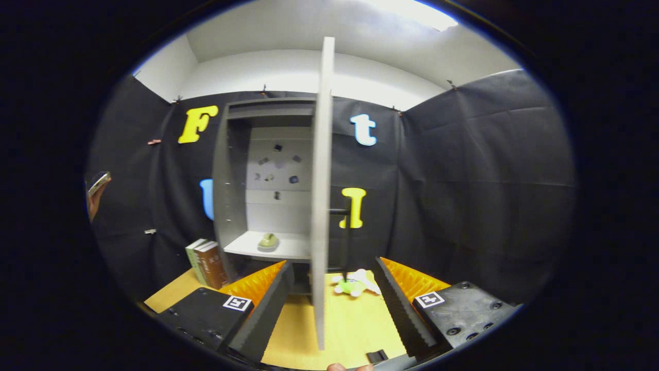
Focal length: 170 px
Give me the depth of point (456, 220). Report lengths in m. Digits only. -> 0.700
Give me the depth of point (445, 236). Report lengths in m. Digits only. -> 0.768
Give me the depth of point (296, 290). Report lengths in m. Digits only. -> 0.548
